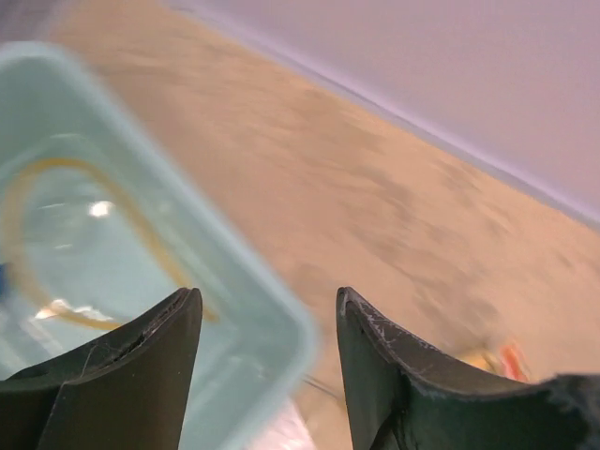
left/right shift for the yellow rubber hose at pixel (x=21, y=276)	left 227 mm
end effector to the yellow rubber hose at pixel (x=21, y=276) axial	125 mm
